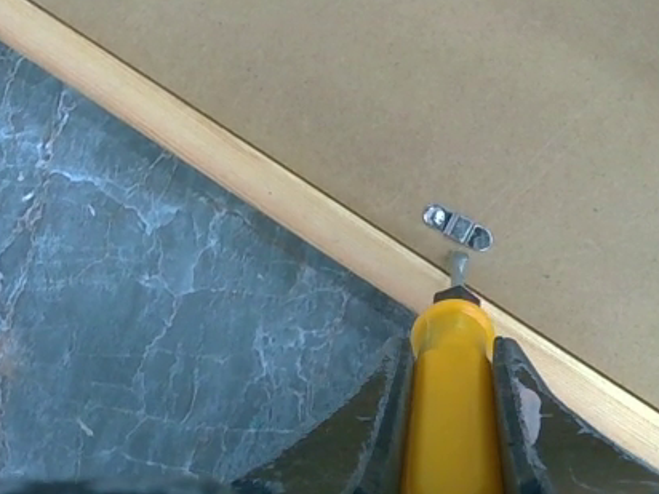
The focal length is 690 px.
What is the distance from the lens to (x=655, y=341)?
0.678 ft

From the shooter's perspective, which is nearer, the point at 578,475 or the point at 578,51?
the point at 578,475

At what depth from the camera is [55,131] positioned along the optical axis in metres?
0.254

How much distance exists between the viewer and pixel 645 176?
0.213 meters

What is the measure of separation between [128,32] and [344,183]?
3.40 inches

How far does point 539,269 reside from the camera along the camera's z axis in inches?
8.46

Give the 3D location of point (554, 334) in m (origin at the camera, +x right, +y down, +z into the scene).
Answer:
(0.072, 0.028, 0.212)

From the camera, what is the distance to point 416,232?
0.222 meters

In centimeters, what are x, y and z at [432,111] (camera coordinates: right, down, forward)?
(3.4, -4.4, 22.6)

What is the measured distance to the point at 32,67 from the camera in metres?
0.258

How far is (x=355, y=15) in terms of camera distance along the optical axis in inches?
9.18

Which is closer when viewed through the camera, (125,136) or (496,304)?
(496,304)

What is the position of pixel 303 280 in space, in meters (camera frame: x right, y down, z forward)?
(-0.008, 0.011, 0.236)

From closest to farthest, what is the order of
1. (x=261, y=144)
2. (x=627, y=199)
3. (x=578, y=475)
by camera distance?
(x=578, y=475)
(x=627, y=199)
(x=261, y=144)

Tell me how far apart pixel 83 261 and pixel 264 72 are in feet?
0.284

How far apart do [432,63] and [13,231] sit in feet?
0.491

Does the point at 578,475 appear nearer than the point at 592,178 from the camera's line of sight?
Yes

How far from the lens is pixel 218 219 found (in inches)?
9.56

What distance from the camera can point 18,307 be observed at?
250 millimetres

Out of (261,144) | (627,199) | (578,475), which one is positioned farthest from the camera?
(261,144)

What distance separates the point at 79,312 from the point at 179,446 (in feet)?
0.182
